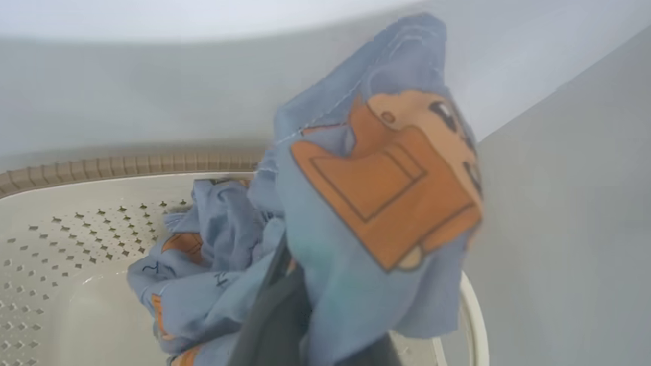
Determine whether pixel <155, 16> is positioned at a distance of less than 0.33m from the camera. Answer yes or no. Yes
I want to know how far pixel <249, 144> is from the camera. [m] Close to 0.254m.
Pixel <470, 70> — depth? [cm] 23.5cm or so.
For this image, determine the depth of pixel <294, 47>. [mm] About 169mm from the camera.
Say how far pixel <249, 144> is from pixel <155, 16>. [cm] About 11.9cm.
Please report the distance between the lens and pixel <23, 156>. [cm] 19.9cm, roughly.
